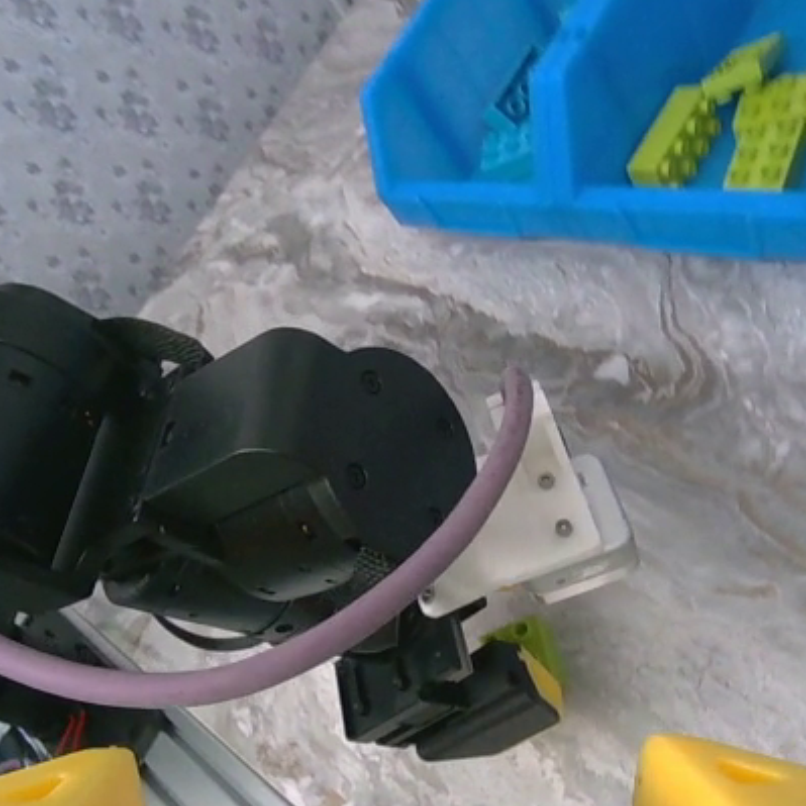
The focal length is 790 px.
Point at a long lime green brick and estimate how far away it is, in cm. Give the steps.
Location: (673, 146)
Endpoints: (651, 125), (702, 157)
Apparent size = sqrt((702 - 651)**2 + (157 - 125)**2) = 60 px
Physical size ~ 3.7 cm
Depth = focal length * physical size / apparent size = 790 * 3.7 / 60 = 48.7 cm
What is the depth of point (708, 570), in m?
0.36
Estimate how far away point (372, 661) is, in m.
0.30
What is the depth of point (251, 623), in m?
0.26
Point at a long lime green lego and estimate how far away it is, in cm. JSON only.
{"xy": [768, 150], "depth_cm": 41.8}
